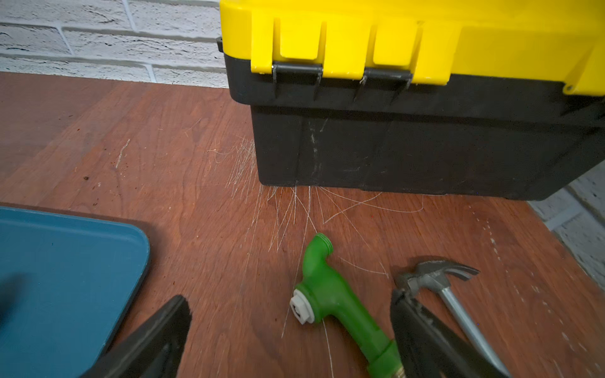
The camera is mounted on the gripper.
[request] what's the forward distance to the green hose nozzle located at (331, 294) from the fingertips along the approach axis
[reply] 3.4 centimeters ahead.
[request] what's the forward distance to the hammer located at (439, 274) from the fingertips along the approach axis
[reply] 5.6 centimeters ahead.
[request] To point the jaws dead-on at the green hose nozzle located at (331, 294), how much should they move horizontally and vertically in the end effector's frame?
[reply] The gripper should go 2.4 centimeters to the right and 3.6 centimeters down.
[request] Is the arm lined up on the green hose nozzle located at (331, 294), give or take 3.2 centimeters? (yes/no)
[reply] No.
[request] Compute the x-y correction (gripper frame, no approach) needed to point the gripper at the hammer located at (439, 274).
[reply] To center the hammer located at (439, 274) on the tool axis, the gripper moves 11.2 centimeters to the right and 4.3 centimeters down.
